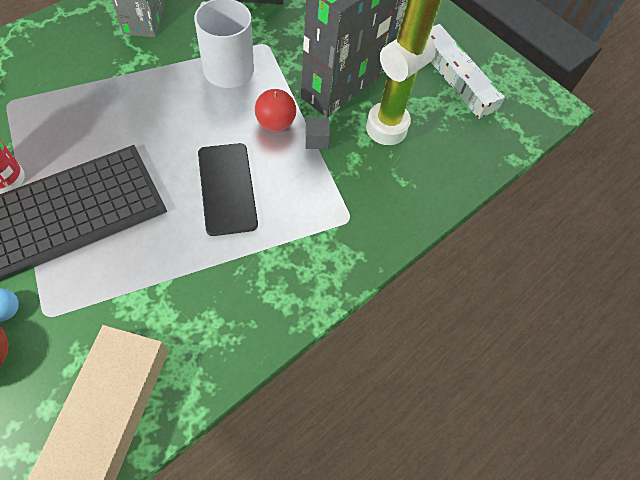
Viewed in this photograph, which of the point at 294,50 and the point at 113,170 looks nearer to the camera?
the point at 113,170

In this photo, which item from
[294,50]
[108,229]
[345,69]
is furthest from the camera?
[294,50]

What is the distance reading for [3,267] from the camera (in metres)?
0.71

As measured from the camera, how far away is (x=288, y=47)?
95.9cm

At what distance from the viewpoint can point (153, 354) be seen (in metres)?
0.65

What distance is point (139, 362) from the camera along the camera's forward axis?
0.64 metres

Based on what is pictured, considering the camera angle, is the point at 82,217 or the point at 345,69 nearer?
the point at 82,217

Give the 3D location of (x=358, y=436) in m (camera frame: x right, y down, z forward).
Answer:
(0.114, 0.580, 1.557)

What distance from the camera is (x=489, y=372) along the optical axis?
167.3cm

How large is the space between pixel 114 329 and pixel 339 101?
1.647 ft

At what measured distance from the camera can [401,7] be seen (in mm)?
828

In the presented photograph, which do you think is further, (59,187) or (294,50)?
(294,50)

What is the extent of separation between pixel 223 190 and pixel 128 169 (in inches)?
5.73

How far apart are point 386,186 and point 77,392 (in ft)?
1.70

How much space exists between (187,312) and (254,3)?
62.2 centimetres

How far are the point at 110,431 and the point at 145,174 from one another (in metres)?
0.37

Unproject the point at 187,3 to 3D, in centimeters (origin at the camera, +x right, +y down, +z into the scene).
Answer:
(-24.9, -44.5, 99.2)

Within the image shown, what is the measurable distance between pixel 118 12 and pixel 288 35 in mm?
295

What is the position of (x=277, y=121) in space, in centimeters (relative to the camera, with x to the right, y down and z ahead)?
(-6.7, -18.5, 82.6)

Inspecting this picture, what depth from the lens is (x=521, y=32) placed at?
5.779 ft

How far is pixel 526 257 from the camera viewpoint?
6.146 ft

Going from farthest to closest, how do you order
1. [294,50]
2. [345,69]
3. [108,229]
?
[294,50] → [345,69] → [108,229]

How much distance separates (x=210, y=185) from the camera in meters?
0.80
